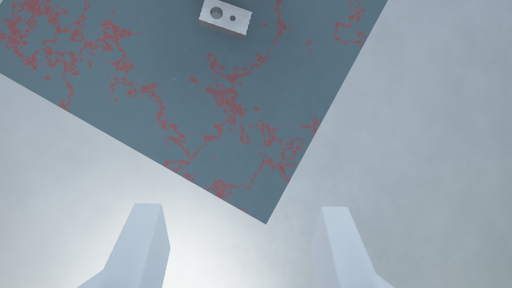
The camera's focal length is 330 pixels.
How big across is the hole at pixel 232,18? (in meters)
0.007 m

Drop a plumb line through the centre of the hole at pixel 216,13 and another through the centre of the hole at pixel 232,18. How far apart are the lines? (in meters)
0.021 m

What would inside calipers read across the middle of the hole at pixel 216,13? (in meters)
0.016 m

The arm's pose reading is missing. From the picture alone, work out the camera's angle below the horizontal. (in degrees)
78°

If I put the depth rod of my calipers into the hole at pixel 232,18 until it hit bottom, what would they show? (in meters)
0.012 m

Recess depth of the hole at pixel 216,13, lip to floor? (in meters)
0.014 m

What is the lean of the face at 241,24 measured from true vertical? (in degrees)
90°

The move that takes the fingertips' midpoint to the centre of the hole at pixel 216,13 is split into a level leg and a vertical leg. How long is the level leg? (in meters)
0.215 m

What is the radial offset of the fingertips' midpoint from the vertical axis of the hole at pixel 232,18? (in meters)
0.212 m

